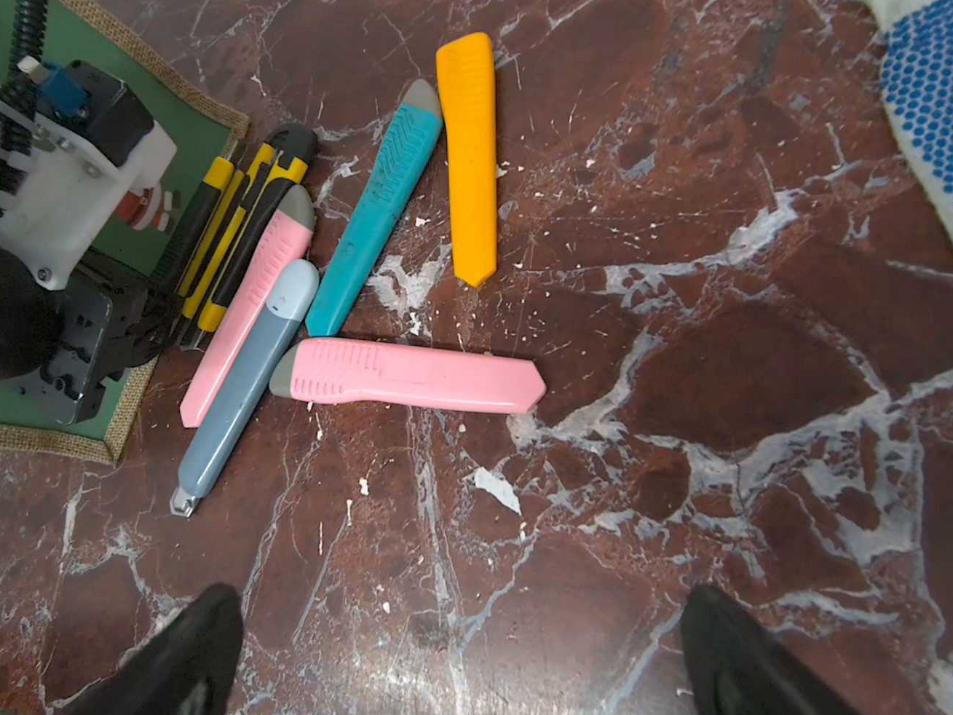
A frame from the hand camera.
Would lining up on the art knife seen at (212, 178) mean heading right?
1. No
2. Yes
1
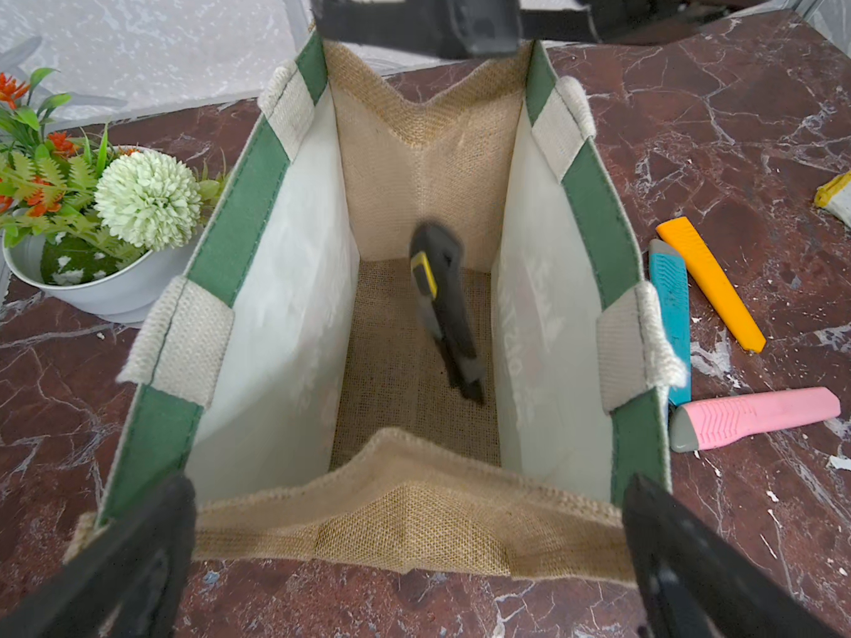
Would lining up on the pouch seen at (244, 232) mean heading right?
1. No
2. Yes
1
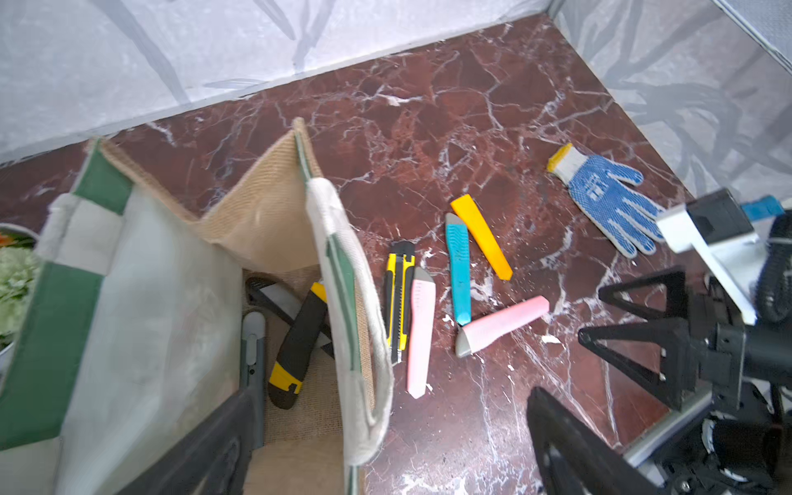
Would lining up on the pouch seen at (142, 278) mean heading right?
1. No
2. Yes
1
